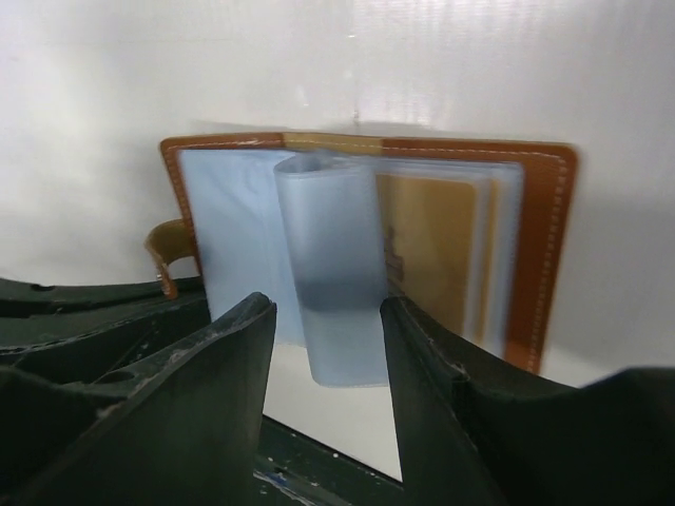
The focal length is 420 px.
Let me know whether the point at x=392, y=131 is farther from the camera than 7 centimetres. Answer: yes
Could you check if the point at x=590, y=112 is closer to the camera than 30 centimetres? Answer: yes
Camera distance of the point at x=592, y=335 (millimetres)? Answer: 142 millimetres
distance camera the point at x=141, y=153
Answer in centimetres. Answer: 20.5 centimetres
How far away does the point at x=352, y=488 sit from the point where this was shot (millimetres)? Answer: 258 millimetres
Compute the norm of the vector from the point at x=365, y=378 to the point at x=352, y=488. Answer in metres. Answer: 0.131 metres
